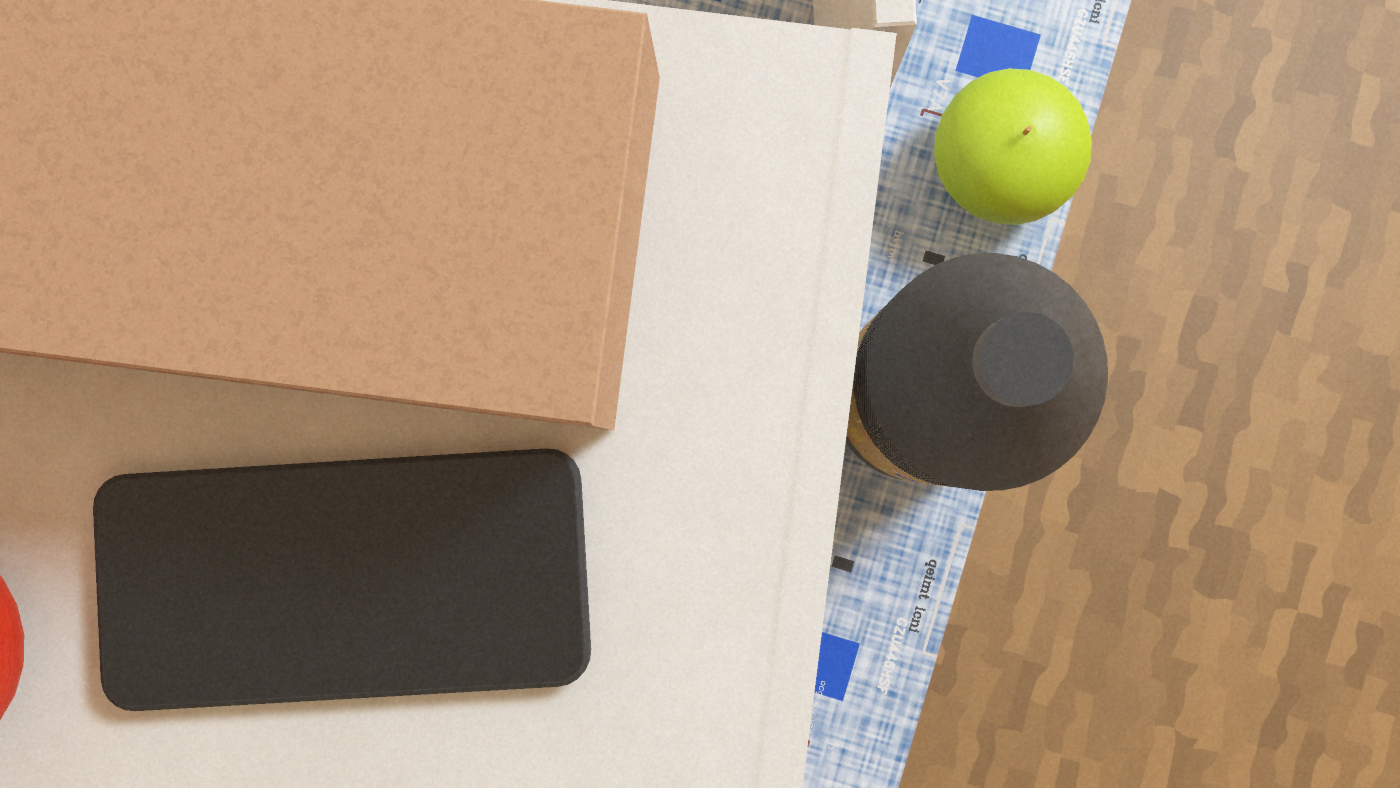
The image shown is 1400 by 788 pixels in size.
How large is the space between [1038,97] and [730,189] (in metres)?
0.293

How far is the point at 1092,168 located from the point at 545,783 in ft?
3.967

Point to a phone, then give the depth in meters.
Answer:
(341, 580), 0.514 meters

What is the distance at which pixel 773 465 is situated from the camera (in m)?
0.520

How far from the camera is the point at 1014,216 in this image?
0.783 metres

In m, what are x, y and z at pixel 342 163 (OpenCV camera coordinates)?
(-0.099, -0.064, 0.448)

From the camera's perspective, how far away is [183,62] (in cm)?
45.0

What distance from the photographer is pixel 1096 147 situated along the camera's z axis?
1.591m

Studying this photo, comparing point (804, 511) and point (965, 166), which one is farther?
point (965, 166)

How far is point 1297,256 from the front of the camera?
1.583 metres

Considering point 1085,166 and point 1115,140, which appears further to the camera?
point 1115,140

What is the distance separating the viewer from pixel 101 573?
1.691 ft

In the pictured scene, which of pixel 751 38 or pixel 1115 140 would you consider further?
pixel 1115 140

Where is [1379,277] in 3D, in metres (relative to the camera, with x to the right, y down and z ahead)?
(0.665, -0.114, 1.580)

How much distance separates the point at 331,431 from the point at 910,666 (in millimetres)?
395

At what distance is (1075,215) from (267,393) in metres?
1.193

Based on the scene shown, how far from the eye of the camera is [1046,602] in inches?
62.01

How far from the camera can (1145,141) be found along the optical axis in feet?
5.218
